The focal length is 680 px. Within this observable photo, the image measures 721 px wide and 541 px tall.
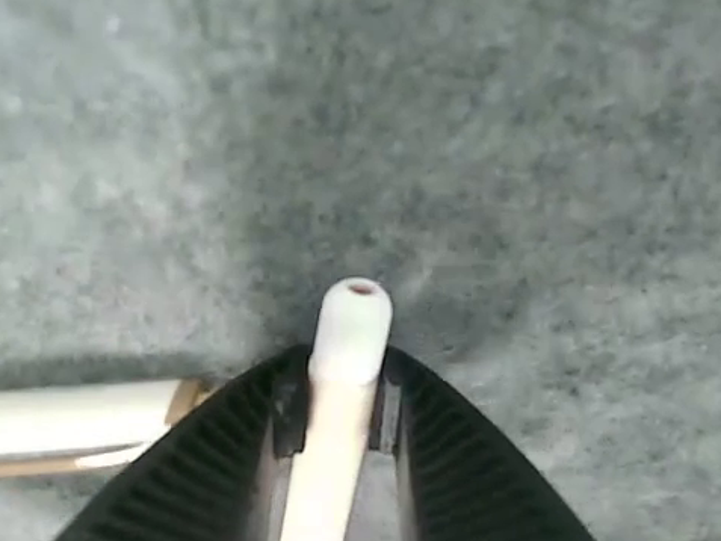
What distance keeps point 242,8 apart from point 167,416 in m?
0.07

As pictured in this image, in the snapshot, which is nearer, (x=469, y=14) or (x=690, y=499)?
(x=469, y=14)

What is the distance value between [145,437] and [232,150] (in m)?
0.06

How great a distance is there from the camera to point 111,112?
0.324ft

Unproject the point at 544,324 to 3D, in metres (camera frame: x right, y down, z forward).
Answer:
(0.032, 0.009, 0.117)

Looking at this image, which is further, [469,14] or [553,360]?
[553,360]

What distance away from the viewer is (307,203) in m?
0.11

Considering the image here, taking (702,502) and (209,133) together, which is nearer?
(209,133)

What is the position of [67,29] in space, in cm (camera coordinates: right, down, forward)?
(-3.9, -3.2, 9.3)

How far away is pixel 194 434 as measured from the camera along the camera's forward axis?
0.338 feet

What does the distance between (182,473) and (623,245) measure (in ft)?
0.25

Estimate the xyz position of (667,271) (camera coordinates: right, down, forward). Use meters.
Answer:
(0.051, 0.000, 0.111)

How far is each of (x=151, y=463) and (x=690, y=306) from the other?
0.09 m

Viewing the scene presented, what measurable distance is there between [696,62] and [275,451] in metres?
0.09

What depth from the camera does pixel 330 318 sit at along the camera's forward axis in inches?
4.39

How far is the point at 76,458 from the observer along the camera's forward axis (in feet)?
0.42

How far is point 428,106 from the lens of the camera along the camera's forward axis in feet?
0.32

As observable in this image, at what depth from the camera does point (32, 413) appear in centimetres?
12.3

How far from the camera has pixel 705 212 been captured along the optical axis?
0.10 metres

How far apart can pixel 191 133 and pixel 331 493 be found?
0.07 metres

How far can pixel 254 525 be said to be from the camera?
0.311 feet
